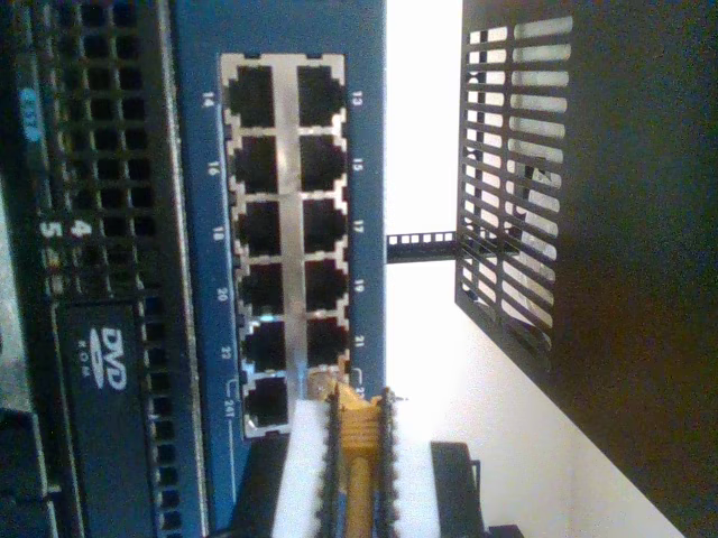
Query: Distance, the DVD drive at (102, 349) to point (189, 487)?
Result: Approximately 1.5 inches.
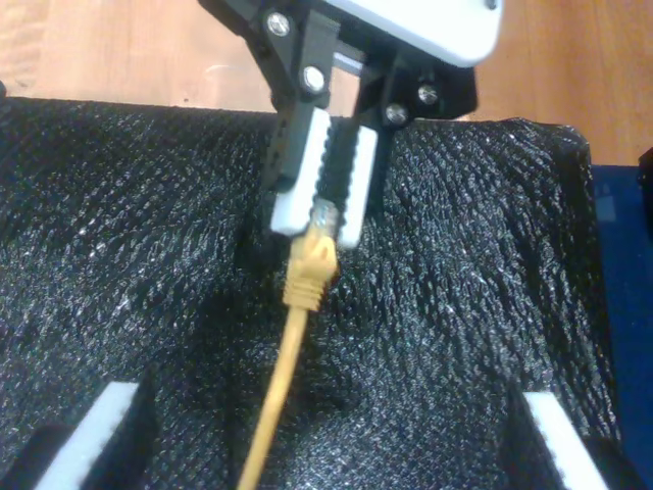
Query: Distance, point (114, 317) to point (189, 272)?
Result: Approximately 2.5 inches.
